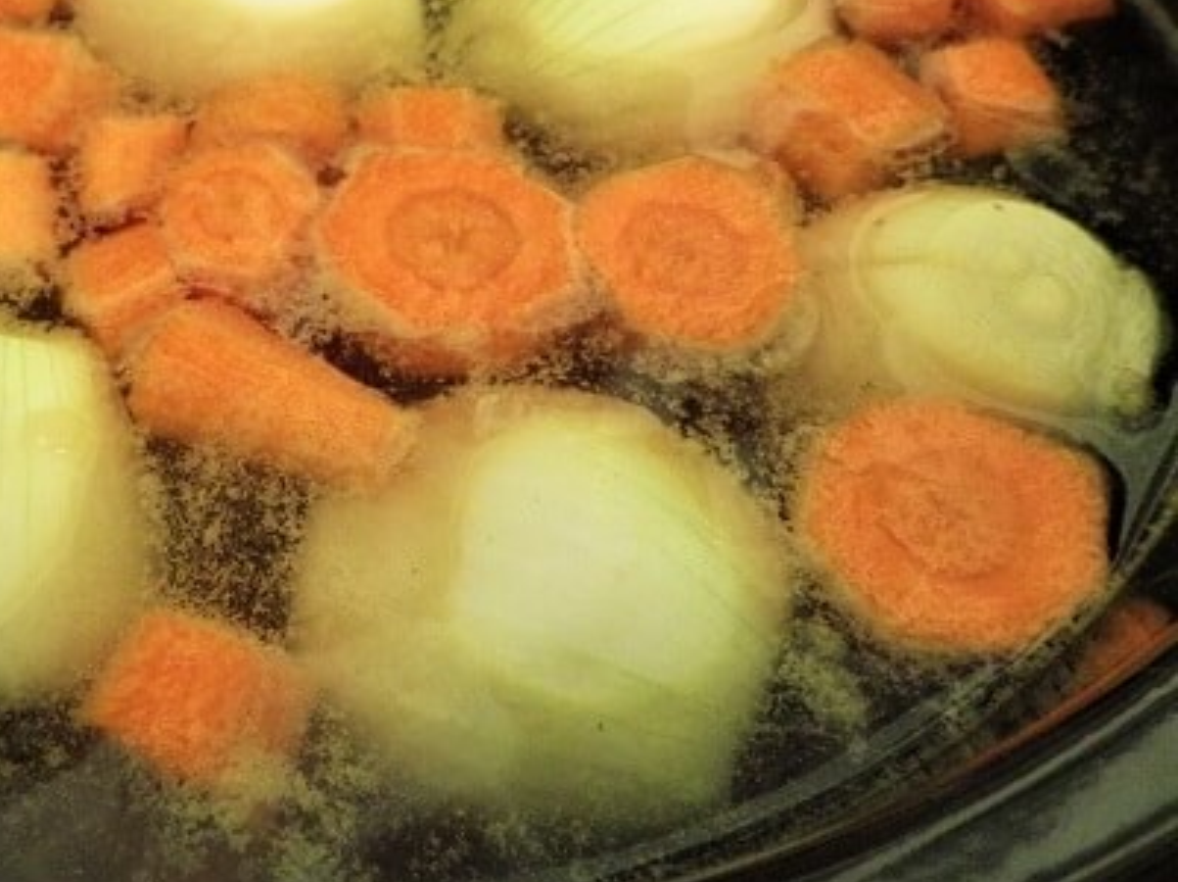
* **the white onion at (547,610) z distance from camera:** 36.6 centimeters.
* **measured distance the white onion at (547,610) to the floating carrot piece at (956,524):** 6.0 centimeters.
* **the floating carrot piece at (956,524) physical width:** 4.5 centimeters.
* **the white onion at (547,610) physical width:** 6.7 centimeters.
